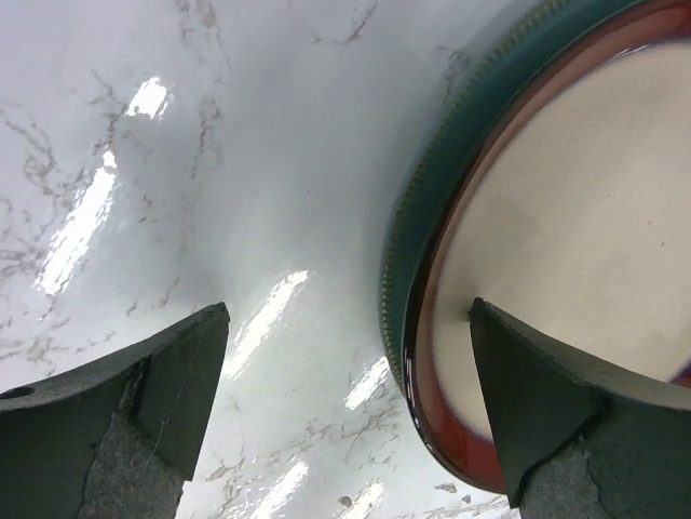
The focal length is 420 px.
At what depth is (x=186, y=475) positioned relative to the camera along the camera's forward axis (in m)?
0.114

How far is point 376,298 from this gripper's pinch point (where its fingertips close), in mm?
28

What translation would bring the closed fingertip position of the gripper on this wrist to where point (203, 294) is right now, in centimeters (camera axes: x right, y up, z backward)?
(-5.2, 0.6, -0.5)

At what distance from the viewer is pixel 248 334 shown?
0.166 meters

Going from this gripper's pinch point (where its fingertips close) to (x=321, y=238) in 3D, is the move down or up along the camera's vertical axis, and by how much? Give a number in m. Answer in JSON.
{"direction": "up", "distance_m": 0.027}

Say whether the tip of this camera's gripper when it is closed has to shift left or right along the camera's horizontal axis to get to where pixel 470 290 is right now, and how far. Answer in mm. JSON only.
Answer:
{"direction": "right", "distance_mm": 45}

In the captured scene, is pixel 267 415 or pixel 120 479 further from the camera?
pixel 267 415

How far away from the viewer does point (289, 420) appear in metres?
0.190

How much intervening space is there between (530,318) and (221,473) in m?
0.153

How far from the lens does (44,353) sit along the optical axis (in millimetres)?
147

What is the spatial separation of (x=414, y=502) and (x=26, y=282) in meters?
0.219

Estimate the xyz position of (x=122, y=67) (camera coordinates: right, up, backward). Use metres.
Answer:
(-0.065, 0.055, -0.119)

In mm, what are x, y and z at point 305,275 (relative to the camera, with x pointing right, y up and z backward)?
(-18, -5, -162)

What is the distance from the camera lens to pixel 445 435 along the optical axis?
162 mm

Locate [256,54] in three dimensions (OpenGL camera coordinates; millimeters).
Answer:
(-29, 62, -127)

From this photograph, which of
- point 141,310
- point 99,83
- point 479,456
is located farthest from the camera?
point 479,456

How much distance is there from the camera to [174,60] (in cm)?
12.2

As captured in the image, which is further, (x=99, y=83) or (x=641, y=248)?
(x=641, y=248)

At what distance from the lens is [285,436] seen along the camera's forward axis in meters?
0.193

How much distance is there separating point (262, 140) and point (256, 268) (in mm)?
46

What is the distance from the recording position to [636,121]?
14.9 cm

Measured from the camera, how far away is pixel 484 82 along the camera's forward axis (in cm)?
12.9

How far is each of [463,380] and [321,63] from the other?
12.7 cm

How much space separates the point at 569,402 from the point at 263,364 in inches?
4.81

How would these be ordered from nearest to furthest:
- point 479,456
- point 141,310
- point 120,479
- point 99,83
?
1. point 120,479
2. point 99,83
3. point 141,310
4. point 479,456

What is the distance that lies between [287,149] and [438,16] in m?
0.065
